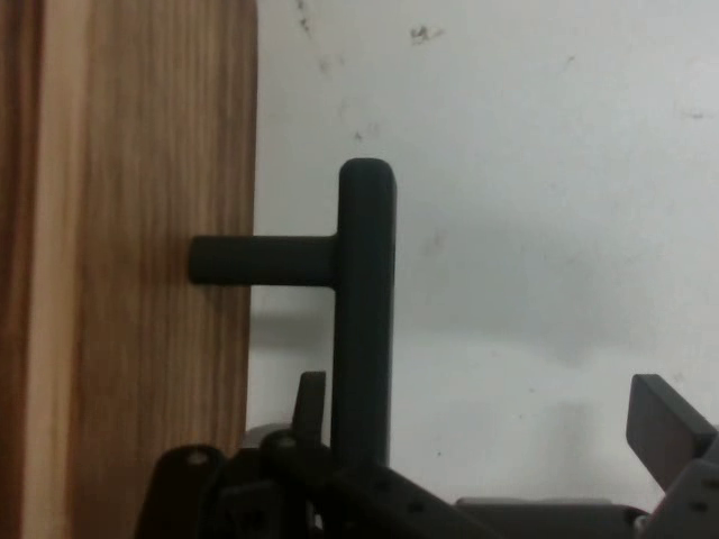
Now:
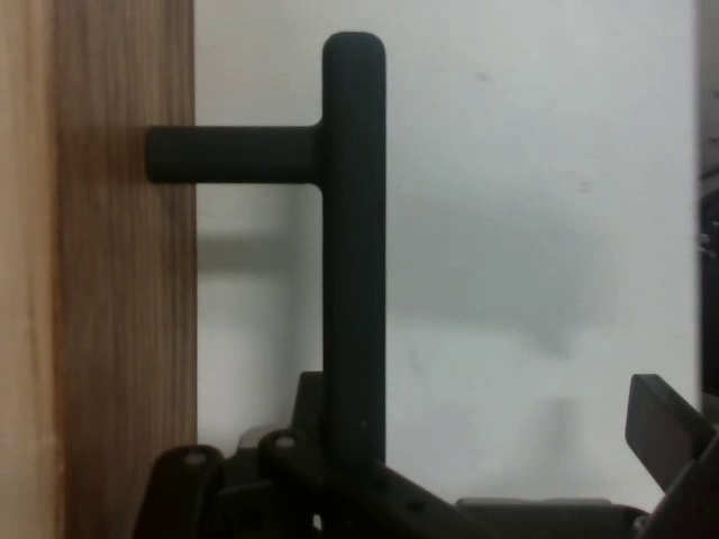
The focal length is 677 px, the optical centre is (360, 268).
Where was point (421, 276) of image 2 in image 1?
out of view
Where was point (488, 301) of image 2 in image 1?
out of view
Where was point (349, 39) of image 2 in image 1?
moved
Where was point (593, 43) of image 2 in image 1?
out of view
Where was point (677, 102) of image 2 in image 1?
out of view
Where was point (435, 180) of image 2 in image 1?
out of view
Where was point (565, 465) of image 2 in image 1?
out of view
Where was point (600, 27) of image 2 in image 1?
out of view
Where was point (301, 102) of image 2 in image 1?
out of view
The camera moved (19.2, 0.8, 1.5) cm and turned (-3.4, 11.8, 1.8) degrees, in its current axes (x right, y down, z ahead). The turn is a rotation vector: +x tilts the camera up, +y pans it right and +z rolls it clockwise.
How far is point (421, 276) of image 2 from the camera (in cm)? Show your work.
Same point in image 1: out of view, so can't triangulate
Estimated depth ~ 23.9 cm
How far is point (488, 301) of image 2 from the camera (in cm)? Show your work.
Same point in image 1: out of view, so can't triangulate
Estimated depth ~ 23.9 cm
